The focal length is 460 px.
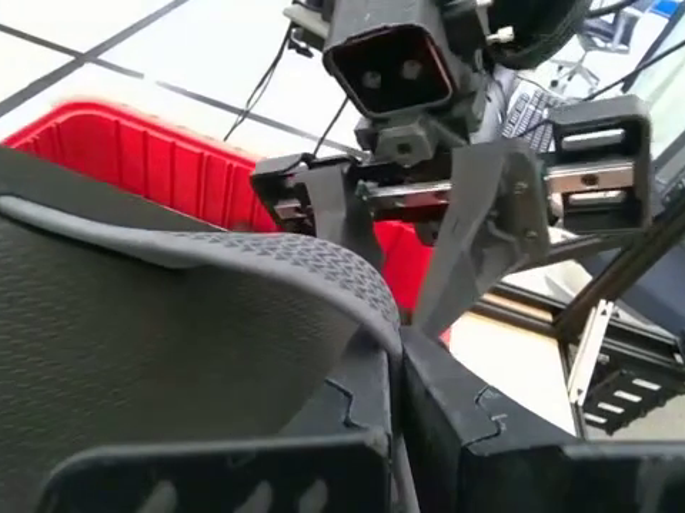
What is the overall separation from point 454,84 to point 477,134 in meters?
0.028

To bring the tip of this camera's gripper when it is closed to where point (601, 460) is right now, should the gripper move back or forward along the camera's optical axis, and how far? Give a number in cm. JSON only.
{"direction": "back", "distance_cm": 7.4}

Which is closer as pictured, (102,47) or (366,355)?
(366,355)

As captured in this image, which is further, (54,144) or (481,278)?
(54,144)

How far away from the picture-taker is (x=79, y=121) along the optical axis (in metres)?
0.479

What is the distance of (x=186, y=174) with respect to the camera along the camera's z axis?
507 millimetres

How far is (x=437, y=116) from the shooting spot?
210 millimetres

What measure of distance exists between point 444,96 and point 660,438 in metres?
2.093

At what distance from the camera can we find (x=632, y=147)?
0.173m

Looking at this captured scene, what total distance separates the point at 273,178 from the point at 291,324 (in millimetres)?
105

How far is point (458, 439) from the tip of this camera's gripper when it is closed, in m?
0.048

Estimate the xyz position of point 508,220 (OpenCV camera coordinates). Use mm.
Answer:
(70, -15, 192)

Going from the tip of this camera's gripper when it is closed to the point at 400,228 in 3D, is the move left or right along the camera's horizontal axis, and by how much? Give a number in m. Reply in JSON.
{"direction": "right", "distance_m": 0.051}

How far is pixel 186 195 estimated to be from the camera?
522 mm

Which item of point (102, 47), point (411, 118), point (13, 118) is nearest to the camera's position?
point (411, 118)

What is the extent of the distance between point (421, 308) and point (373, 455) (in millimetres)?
126

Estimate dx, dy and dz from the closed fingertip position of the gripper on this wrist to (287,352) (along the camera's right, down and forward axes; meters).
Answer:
(-0.031, 0.013, 0.051)

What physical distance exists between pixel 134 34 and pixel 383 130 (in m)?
3.004

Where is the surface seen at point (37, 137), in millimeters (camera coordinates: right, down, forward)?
(-286, -112, 437)

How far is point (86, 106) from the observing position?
1.588ft

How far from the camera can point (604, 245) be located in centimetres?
59.0

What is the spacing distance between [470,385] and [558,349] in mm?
723

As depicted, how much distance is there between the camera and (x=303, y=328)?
162 millimetres

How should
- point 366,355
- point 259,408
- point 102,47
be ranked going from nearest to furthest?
point 366,355 → point 259,408 → point 102,47

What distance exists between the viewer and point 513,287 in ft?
2.490

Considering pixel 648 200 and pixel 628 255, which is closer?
pixel 648 200

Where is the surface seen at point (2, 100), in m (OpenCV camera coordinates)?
(-1.458, -0.670, 1.994)
